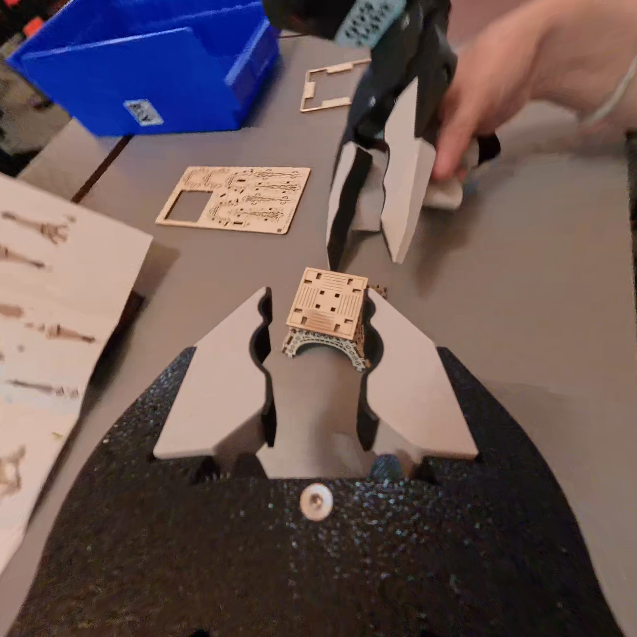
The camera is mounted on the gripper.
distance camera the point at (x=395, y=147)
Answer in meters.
Around 0.157 m
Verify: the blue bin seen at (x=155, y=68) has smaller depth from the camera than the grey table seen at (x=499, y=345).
No
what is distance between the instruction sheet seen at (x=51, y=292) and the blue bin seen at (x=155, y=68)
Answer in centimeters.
Around 27.0 cm
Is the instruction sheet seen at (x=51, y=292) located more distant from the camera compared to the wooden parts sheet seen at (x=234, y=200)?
No
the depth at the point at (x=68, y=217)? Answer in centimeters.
Around 23.2 cm
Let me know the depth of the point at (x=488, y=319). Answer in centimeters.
Around 19.3 cm
